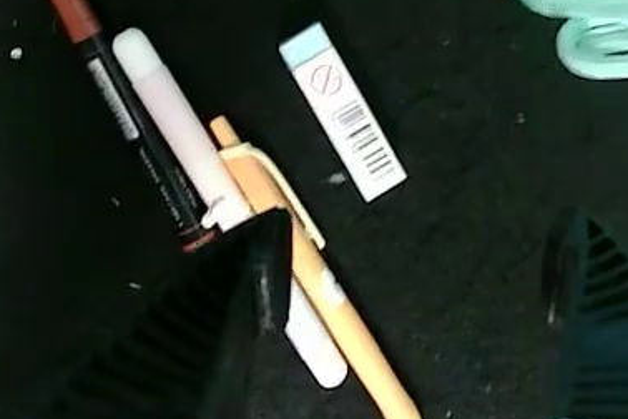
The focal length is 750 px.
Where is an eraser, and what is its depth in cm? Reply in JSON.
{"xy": [344, 112], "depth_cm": 26.2}
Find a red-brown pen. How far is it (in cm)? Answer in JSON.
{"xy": [105, 85], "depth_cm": 25.0}
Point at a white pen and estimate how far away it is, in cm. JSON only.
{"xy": [188, 143], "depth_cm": 25.3}
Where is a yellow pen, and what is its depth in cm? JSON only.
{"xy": [338, 335], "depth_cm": 27.0}
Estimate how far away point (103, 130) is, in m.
0.256
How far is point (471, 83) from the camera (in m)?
0.272
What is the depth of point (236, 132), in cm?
26.1
